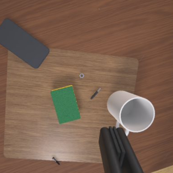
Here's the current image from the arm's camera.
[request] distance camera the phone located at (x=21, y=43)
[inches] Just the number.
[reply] 14.2
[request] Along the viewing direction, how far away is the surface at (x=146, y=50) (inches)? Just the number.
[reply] 16.7
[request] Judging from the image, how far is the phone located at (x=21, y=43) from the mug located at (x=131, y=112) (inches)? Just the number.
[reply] 16.1
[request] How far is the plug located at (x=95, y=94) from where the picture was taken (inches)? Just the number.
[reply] 16.1
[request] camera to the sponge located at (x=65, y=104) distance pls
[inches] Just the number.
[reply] 14.7
